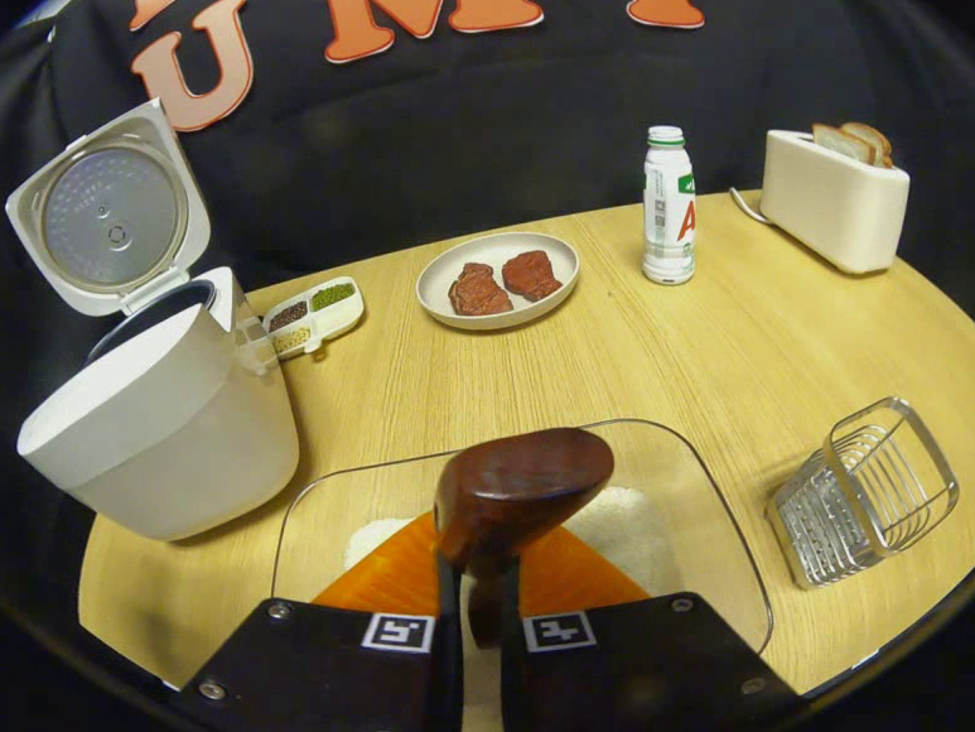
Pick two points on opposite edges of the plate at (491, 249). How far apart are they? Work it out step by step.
Physical span: about 20.7 cm
Edge pixels: (418, 297), (578, 265)
Span in pixels = sqrt((578 - 418)^2 + (297 - 265)^2) = 163 px
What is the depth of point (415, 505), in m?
0.275
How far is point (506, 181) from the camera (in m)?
0.671
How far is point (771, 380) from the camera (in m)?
0.282
